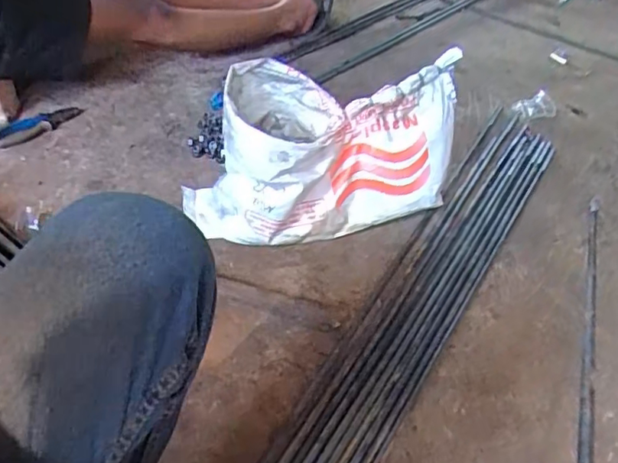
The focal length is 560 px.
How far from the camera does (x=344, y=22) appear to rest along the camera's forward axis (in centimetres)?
149.2

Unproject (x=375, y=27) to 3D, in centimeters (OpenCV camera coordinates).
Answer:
(18.3, -56.6, 154.6)

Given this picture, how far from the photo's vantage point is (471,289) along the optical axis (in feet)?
3.087

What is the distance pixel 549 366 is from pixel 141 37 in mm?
1067

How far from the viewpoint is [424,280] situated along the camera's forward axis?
945 mm

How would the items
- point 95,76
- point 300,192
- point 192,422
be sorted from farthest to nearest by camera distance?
point 95,76 > point 300,192 > point 192,422

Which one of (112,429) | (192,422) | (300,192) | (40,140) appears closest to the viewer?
(112,429)

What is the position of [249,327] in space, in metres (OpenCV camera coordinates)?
(-0.092, 0.149, 0.864)

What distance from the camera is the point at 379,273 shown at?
961 millimetres

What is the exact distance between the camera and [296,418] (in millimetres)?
769

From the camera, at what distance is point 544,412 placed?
0.799m

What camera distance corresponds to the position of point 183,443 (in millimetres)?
733

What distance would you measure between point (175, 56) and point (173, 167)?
344 mm

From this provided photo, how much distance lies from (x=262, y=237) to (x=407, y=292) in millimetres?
259

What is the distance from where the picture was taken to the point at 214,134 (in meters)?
1.156

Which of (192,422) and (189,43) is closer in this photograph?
(192,422)

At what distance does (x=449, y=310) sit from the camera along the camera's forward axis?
909 millimetres

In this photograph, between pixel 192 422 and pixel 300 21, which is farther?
pixel 300 21

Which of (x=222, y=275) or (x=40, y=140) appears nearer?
(x=222, y=275)

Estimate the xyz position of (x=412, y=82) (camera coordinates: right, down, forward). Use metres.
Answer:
(0.170, -0.244, 0.915)

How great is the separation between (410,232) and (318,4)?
2.116ft

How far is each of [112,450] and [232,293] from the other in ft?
1.809

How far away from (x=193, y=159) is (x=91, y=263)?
2.714ft
